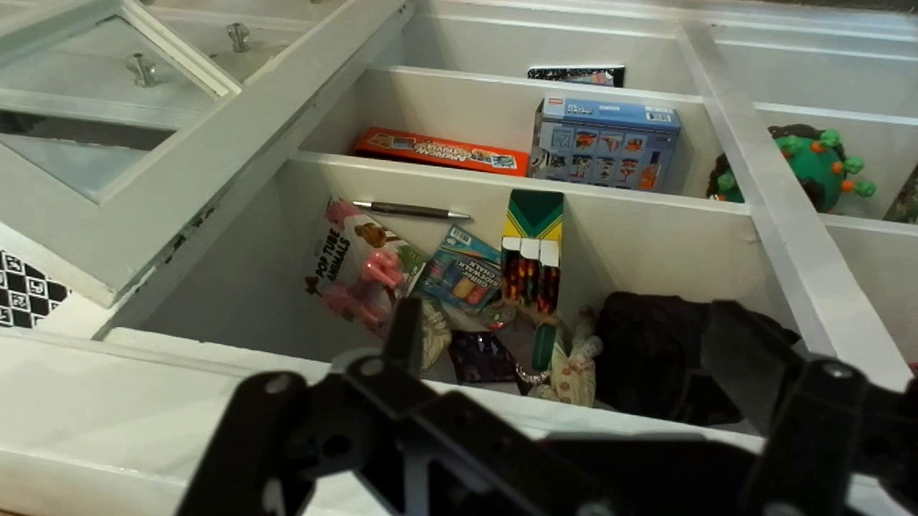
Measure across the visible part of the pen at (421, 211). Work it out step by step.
Actual size ≈ 13.7 cm
Endpoints: (354, 205), (469, 216)
Size in pixels = √((469 − 354)² + (216 − 205)²) = 116 px
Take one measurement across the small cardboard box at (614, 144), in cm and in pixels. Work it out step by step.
Actual size ≈ 19.9 cm
Endpoints: (533, 135), (673, 151)
Size in pixels = √((673 − 533)² + (151 − 135)²) = 141 px
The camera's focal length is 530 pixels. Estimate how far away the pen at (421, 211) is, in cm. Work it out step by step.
Distance from the camera = focal length × actual size / size in pixels = 530 × 13.7 / 116 = 62.6 cm
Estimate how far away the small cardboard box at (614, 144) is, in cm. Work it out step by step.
Distance from the camera = focal length × actual size / size in pixels = 530 × 19.9 / 141 = 74.8 cm
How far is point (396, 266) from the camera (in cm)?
62.6
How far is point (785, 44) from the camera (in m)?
0.954
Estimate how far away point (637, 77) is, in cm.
101.3
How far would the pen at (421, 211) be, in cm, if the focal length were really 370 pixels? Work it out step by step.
Distance from the camera = focal length × actual size / size in pixels = 370 × 13.7 / 116 = 43.7 cm
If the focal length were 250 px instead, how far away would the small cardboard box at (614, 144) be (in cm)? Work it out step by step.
Distance from the camera = focal length × actual size / size in pixels = 250 × 19.9 / 141 = 35.3 cm
